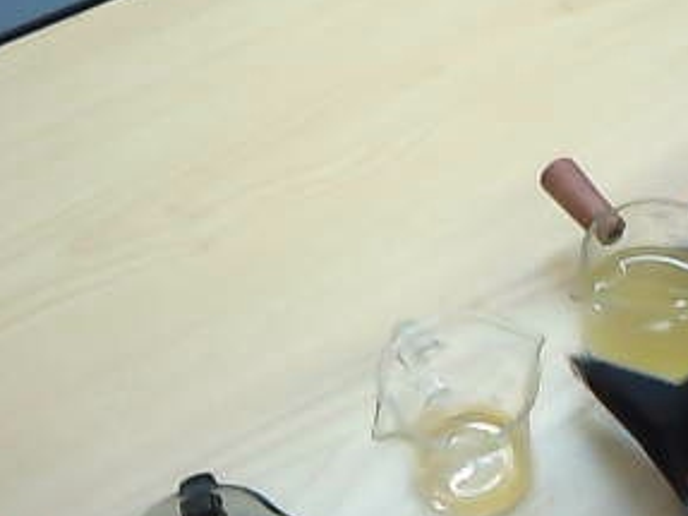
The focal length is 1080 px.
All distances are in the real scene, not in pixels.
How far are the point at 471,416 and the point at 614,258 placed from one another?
3.68 inches

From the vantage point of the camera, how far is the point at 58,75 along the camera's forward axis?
0.662 meters

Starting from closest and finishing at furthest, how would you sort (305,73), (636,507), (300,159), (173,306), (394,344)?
(636,507), (394,344), (173,306), (300,159), (305,73)

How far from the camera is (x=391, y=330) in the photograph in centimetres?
49.5

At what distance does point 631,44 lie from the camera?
59.8 cm

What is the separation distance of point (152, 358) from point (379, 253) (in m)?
0.115

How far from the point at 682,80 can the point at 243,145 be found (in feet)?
0.790

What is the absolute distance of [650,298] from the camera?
0.451m

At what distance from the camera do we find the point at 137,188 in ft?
1.916

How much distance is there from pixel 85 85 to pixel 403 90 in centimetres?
18.9

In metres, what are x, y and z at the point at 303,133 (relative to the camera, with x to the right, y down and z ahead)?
(-0.022, -0.068, 0.592)

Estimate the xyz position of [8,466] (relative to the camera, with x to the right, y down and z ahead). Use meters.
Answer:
(-0.140, 0.087, 0.484)

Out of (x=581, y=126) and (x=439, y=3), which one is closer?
(x=581, y=126)

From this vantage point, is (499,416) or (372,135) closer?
(499,416)

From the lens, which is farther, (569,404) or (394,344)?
(394,344)

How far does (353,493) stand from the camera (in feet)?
1.460

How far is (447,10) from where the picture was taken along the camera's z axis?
645 mm

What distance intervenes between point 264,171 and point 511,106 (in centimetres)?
13.7

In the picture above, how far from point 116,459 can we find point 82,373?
0.052 metres

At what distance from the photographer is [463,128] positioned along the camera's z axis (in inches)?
22.63

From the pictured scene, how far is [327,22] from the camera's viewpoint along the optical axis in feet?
2.153

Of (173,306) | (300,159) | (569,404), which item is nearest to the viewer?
(569,404)

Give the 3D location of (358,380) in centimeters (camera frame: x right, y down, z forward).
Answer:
(0.7, 5.3, 48.1)
